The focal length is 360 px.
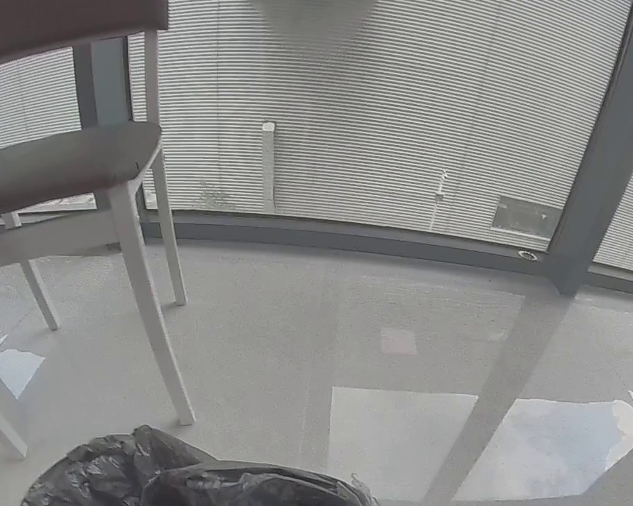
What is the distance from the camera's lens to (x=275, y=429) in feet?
1.91

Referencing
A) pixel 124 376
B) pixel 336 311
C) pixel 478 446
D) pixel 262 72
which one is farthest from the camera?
pixel 262 72

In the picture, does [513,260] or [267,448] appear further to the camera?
[513,260]

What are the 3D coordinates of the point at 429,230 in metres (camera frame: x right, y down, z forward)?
(0.374, -0.083, 1.184)

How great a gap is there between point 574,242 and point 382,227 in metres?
0.64

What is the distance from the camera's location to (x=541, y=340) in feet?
2.66

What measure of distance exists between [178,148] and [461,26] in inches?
35.24

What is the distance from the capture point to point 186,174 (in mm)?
1187

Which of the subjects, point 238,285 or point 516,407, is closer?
point 516,407

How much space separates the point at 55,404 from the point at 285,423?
475mm

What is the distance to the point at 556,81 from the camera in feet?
3.01

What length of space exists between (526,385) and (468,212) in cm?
63.4

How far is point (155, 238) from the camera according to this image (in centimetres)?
118.0

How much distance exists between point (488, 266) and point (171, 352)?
988mm

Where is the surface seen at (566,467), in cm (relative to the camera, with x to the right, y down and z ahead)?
(46.0, 38.0, 47.9)

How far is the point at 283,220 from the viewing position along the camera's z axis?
118.6cm

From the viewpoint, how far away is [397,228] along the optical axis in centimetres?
118.5

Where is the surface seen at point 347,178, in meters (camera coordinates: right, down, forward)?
(0.091, -0.233, 1.146)

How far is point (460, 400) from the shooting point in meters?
0.64

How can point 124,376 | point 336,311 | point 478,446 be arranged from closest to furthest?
point 478,446, point 124,376, point 336,311

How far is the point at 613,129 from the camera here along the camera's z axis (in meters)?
0.85

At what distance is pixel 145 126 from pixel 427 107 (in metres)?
0.76

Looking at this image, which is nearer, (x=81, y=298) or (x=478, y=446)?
(x=478, y=446)
